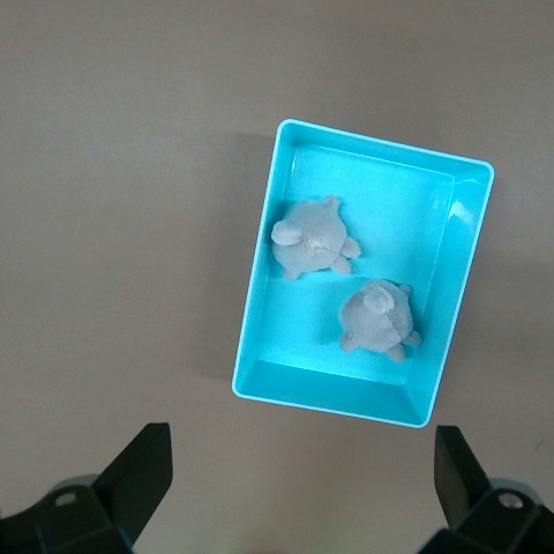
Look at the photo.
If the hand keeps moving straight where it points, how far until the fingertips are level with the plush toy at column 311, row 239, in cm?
36.9 cm
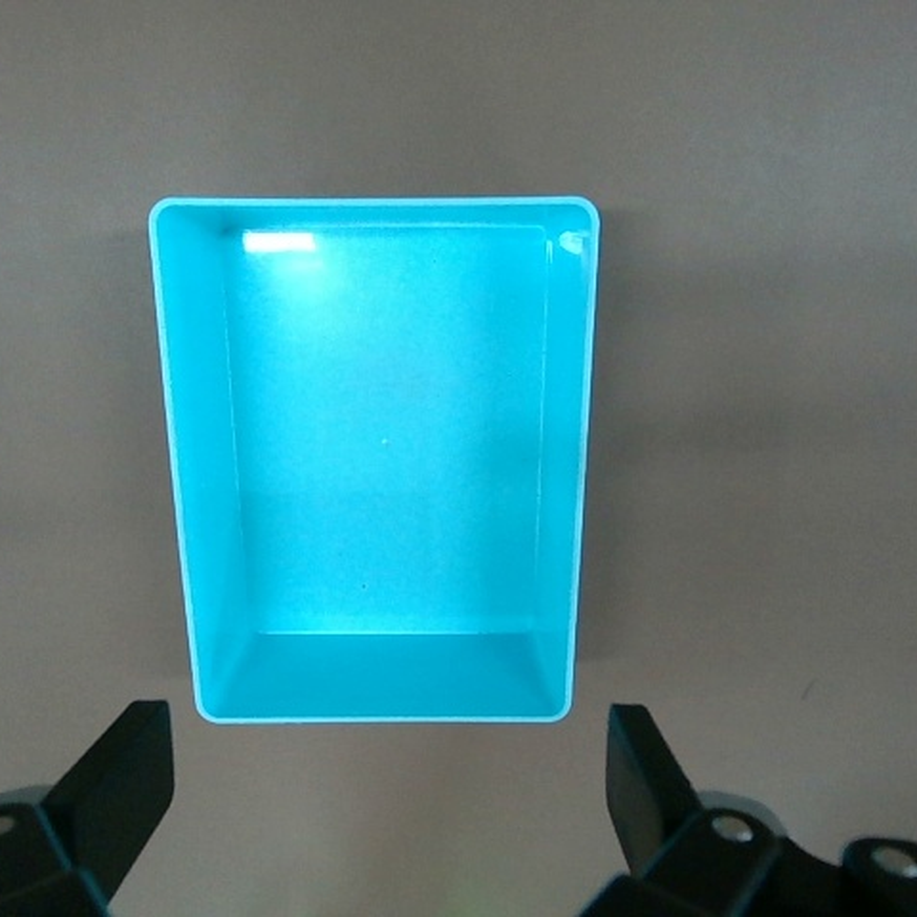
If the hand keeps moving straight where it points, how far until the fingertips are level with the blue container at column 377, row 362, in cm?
36.3 cm
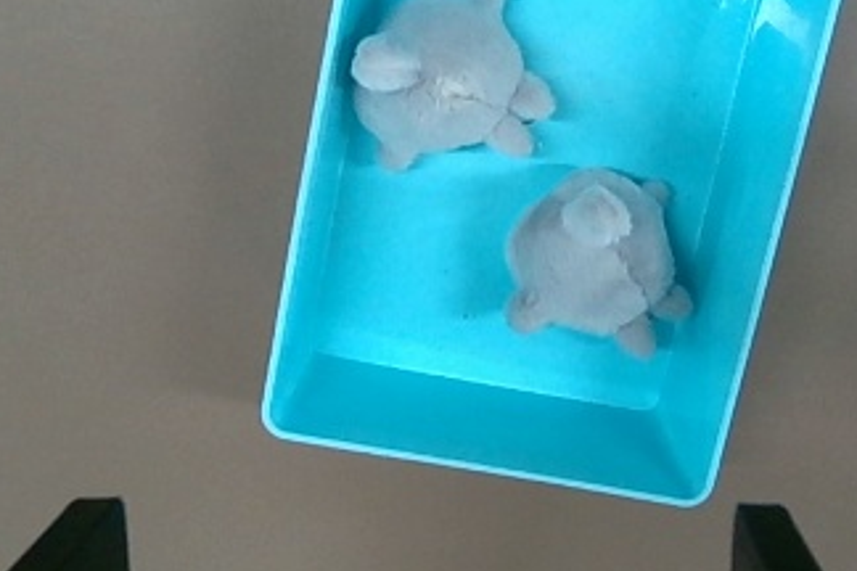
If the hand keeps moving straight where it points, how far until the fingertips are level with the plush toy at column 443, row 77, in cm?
37.2 cm
